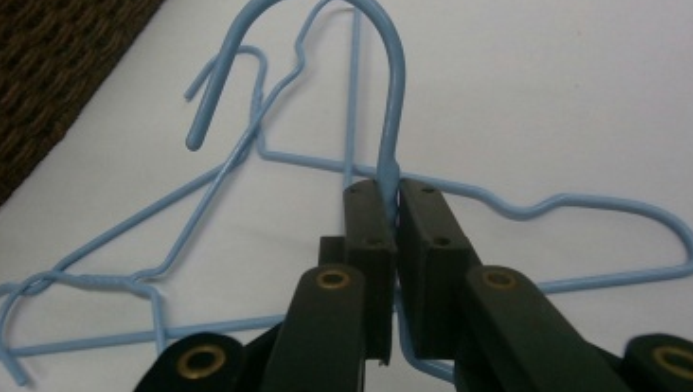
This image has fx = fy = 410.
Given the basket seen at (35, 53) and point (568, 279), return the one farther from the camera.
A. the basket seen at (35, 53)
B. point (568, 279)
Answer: A
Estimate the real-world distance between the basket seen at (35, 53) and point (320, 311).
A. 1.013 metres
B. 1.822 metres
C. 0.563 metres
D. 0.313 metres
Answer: D
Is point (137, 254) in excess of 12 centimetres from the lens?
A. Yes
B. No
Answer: A
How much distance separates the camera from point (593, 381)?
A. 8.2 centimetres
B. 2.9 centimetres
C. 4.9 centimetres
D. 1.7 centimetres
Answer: C
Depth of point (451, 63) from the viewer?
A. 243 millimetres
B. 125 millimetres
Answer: A
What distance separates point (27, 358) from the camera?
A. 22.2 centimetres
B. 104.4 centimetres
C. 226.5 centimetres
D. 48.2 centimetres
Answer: A
